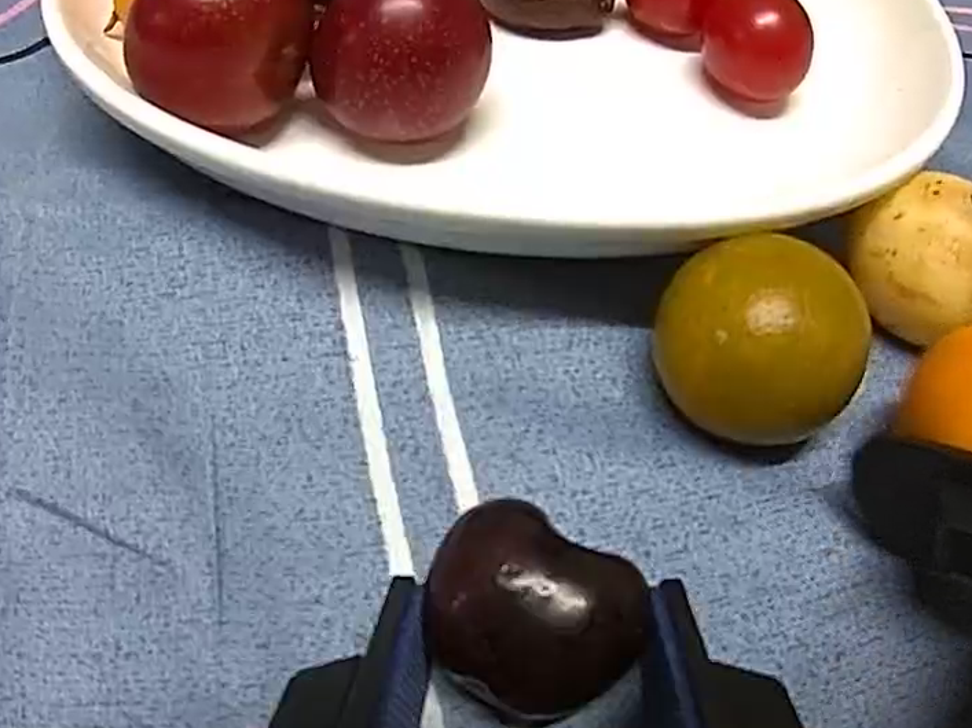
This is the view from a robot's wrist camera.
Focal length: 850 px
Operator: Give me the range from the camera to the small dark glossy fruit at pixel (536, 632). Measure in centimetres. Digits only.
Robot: 10.7
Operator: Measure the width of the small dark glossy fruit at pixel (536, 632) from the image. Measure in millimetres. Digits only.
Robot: 31
